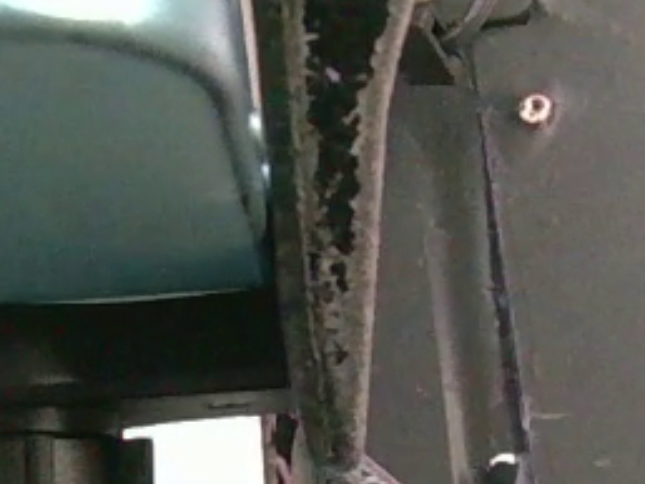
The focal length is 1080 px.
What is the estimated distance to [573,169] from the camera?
13.30 inches

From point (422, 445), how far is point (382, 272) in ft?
0.173

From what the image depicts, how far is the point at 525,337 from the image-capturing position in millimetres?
318

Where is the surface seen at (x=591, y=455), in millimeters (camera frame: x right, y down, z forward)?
(71, 58, 306)

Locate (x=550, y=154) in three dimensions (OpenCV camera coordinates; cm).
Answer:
(6.6, -2.5, 34.0)

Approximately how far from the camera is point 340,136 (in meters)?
0.082

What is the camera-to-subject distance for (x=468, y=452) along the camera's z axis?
307 mm

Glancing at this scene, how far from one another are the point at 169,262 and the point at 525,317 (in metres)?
0.237

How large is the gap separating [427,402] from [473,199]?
0.064 m

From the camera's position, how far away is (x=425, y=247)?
13.00 inches

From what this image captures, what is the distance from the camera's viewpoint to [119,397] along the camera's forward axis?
0.112m

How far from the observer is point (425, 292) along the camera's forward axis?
1.066ft

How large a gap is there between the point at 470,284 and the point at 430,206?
0.088 ft

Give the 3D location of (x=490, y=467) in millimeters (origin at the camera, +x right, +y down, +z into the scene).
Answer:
(45, 63, 305)

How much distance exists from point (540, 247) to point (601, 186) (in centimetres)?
2.6

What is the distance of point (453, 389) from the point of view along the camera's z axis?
12.38 inches

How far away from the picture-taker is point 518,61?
351 millimetres
